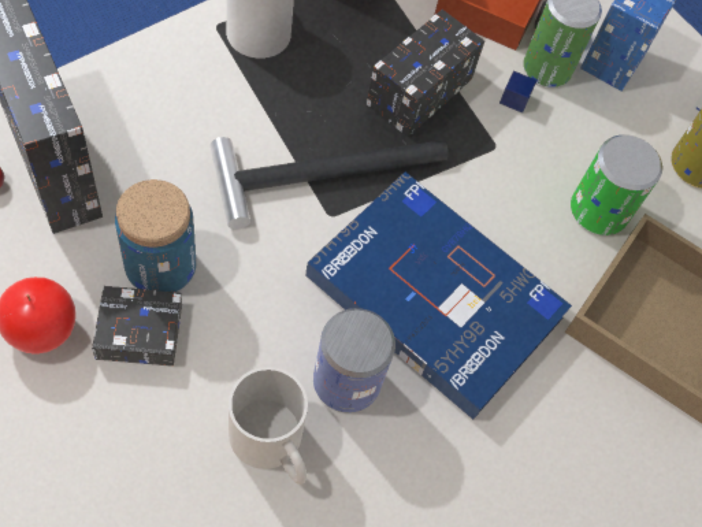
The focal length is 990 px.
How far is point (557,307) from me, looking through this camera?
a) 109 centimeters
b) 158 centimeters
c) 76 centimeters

a) 109 centimeters

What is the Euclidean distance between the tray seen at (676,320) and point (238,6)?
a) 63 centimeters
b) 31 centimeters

a) 63 centimeters

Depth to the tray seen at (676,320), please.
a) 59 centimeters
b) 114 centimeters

b) 114 centimeters

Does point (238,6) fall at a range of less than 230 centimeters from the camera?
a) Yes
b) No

a) Yes

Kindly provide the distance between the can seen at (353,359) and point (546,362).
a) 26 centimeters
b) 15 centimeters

a) 26 centimeters

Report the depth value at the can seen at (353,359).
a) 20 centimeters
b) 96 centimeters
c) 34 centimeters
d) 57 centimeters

b) 96 centimeters

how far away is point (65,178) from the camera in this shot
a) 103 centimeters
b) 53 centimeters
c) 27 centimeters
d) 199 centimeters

a) 103 centimeters

